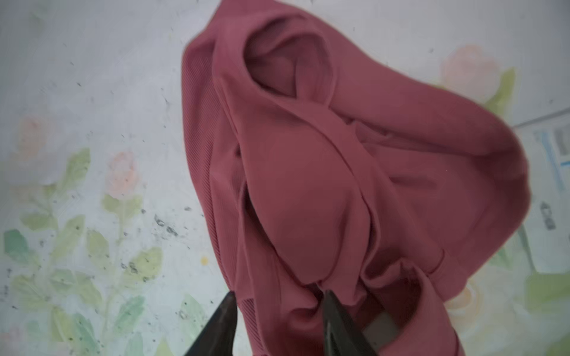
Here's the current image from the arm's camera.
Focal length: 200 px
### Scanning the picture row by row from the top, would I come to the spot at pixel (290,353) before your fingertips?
no

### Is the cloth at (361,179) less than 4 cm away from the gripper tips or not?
no

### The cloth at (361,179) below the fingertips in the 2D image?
no

